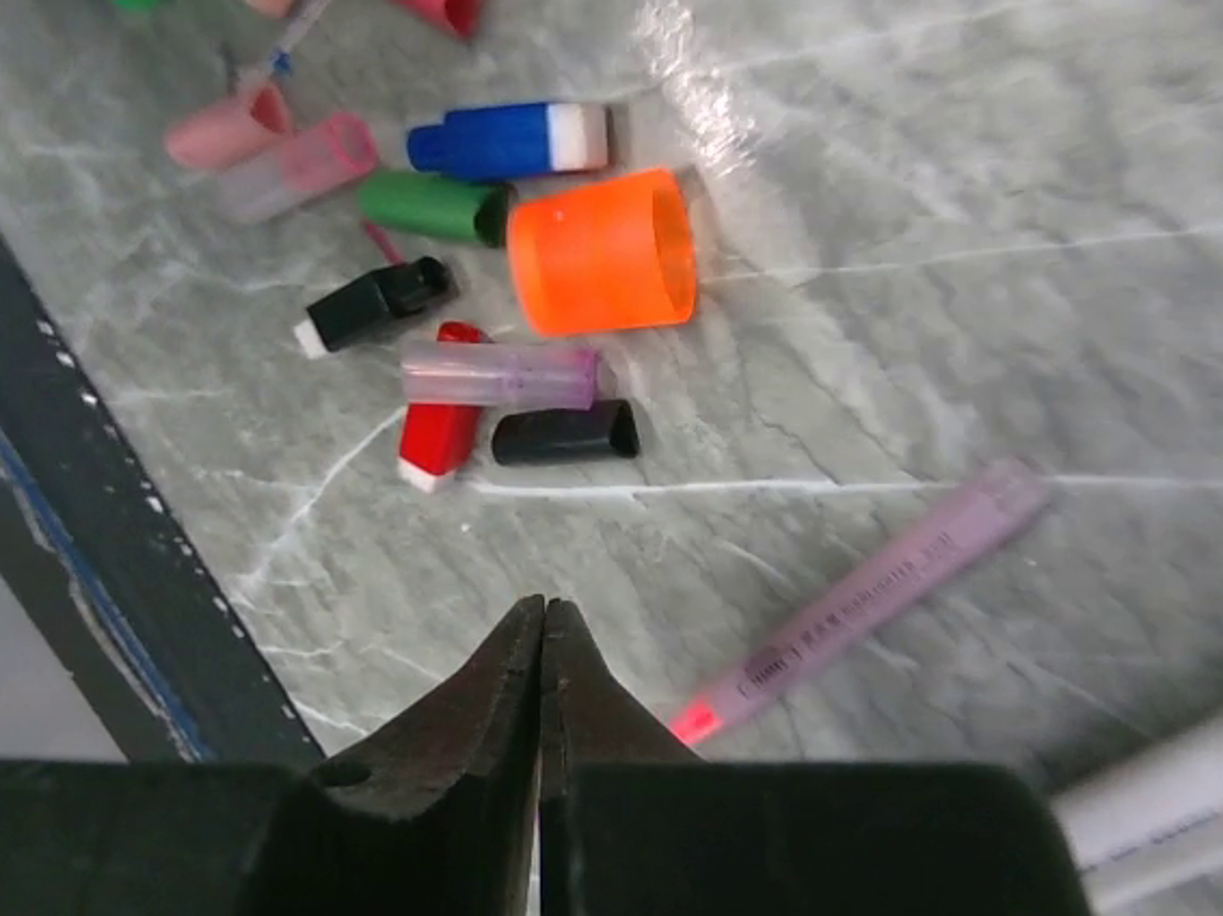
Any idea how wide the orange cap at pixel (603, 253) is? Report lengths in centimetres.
Roughly 3.4 cm.
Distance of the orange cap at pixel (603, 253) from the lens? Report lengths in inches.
6.0 in.
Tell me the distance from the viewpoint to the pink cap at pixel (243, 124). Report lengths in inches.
It's about 7.3 in away.
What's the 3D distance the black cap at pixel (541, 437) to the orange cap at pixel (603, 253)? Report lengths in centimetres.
Best guess: 4.3 cm.
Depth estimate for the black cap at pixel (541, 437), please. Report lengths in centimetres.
Around 18.0 cm.
